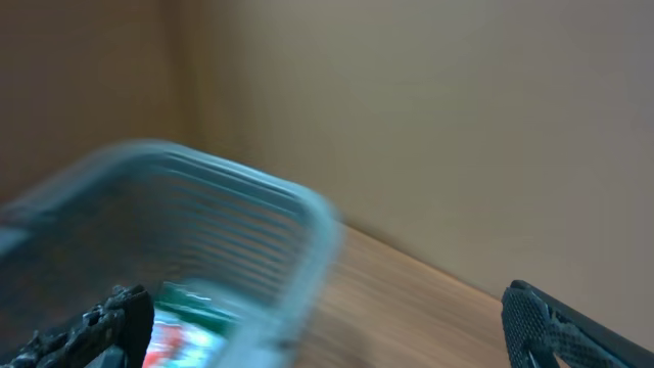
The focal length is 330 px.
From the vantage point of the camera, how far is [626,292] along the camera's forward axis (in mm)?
487

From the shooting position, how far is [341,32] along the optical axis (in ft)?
1.640

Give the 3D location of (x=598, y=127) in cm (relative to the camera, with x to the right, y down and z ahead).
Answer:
(32.3, -6.8, 39.4)

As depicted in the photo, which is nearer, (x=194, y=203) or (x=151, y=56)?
(x=194, y=203)

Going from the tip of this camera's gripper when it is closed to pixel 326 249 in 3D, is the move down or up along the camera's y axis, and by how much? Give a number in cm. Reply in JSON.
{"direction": "down", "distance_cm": 3.0}

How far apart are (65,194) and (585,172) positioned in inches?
24.40

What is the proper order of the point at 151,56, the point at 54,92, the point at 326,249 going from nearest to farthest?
the point at 326,249 → the point at 54,92 → the point at 151,56

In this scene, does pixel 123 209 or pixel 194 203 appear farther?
pixel 194 203

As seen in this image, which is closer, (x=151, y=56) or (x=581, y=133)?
(x=581, y=133)

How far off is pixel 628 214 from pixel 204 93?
0.787 meters

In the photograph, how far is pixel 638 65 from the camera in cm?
34.6

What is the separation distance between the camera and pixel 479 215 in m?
0.549

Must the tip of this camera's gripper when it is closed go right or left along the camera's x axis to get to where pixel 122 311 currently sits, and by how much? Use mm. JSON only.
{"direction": "left", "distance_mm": 48}

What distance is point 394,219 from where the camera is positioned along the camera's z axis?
25.91 inches

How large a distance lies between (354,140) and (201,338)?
0.400 m

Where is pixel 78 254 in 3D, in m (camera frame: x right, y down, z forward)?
(-0.288, 0.081, 0.376)

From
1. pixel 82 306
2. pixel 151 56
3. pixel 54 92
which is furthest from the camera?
pixel 151 56

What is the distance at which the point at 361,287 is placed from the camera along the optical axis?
62.1 centimetres

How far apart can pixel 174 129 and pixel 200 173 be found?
348 mm

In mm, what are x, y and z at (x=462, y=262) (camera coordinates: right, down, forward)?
(252, 149, 626)

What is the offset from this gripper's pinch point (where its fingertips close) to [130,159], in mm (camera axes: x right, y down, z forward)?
(-238, -62, 300)

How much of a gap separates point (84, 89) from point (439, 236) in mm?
655

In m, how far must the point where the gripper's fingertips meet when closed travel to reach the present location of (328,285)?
0.546

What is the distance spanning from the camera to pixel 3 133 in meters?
0.450

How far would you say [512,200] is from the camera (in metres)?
0.504

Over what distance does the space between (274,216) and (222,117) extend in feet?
1.411

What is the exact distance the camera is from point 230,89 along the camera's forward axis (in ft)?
2.299
